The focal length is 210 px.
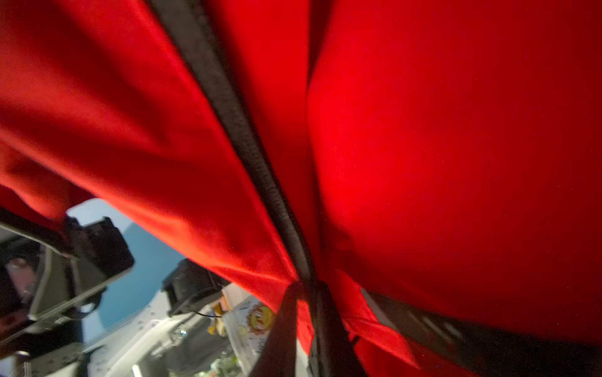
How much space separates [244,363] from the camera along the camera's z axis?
259mm

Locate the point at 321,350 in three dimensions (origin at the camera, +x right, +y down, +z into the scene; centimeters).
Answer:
(0.6, 5.1, 6.5)

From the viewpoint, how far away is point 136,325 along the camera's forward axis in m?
0.381

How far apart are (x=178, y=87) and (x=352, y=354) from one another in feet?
0.266

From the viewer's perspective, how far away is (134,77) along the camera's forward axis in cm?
5.2

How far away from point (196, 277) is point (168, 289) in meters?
0.047

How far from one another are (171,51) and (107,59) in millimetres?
18

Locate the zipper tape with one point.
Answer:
(260, 169)

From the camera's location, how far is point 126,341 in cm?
38.5

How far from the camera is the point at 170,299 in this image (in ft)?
1.230

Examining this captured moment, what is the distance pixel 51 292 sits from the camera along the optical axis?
0.159m

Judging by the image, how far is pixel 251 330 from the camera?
27.3 centimetres

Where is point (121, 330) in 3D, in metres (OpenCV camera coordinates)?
(-0.325, 0.264, 0.379)

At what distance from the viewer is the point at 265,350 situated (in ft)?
0.199
